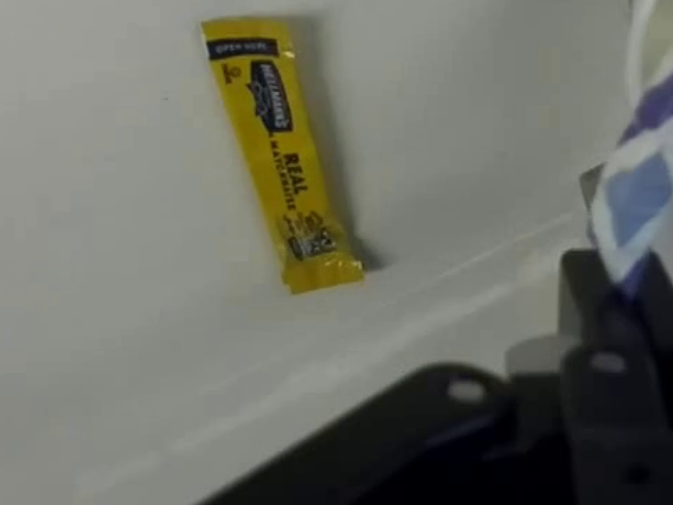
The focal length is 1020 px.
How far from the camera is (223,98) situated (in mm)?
320

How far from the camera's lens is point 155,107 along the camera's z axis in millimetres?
328

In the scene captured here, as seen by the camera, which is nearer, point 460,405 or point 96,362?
point 460,405

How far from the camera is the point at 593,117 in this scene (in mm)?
331

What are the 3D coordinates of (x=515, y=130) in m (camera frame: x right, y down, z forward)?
(0.060, -0.041, 0.334)

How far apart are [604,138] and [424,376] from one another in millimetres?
233

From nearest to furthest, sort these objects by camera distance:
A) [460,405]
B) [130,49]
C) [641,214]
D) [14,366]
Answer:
[460,405] < [641,214] < [130,49] < [14,366]

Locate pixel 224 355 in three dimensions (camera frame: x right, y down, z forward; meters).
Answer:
(-0.043, 0.040, 0.408)

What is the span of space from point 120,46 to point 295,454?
22.6 centimetres

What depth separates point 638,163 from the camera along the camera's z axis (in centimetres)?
13.5

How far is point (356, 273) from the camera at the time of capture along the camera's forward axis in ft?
1.20

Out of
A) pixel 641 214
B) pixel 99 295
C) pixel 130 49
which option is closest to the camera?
pixel 641 214

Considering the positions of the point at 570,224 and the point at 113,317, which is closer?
the point at 570,224

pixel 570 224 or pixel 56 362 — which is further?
pixel 56 362

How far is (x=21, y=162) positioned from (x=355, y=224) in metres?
0.11

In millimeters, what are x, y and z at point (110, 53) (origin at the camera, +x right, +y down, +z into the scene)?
(-68, -61, 315)

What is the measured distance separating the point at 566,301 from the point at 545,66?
17.7 centimetres

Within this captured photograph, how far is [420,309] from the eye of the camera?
0.39 meters

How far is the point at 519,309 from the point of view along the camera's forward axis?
1.291 ft

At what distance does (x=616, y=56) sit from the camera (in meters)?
0.31

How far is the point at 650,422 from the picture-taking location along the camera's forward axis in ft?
0.36

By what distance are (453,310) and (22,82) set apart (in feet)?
0.57

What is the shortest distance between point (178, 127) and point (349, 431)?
9.17 inches
